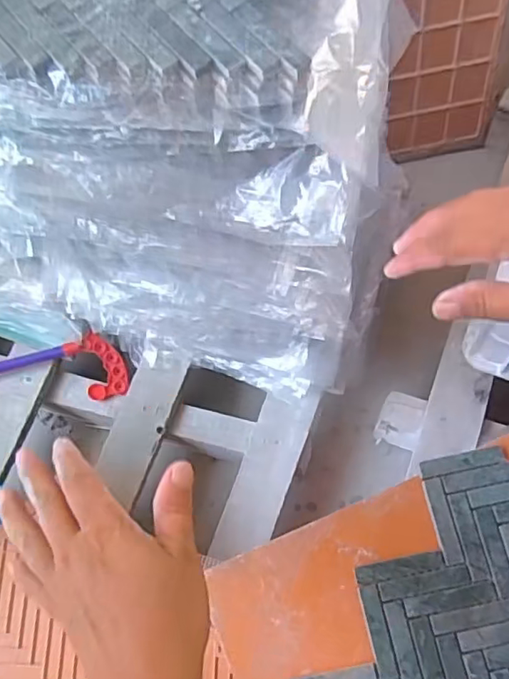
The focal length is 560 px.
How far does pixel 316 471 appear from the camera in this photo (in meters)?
0.707

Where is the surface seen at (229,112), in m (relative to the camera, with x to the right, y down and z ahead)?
(-0.013, -0.126, 0.383)

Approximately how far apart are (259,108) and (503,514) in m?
0.309

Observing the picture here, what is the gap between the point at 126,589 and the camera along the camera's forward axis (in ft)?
0.749

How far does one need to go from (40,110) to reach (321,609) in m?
0.373

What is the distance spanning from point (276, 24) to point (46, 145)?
0.164m

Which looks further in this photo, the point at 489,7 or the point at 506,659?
the point at 489,7

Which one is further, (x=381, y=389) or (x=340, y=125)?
(x=381, y=389)

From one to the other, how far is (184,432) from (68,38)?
41.3 cm

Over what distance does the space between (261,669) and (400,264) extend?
0.274 meters

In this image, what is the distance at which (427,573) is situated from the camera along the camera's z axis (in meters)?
0.357

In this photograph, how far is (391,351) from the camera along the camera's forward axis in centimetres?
73.0

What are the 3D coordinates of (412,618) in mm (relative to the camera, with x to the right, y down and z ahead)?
(109, 195, 344)

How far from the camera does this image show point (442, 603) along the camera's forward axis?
34.7 centimetres

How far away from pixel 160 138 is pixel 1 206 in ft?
0.523

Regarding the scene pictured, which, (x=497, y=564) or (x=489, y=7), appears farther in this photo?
(x=489, y=7)

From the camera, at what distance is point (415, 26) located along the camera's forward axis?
0.789m

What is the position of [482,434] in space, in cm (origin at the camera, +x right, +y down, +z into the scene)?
(26.5, 12.0, 62.4)

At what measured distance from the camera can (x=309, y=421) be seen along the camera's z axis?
65.8cm

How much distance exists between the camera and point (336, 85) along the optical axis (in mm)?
375

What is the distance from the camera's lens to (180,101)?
385 millimetres
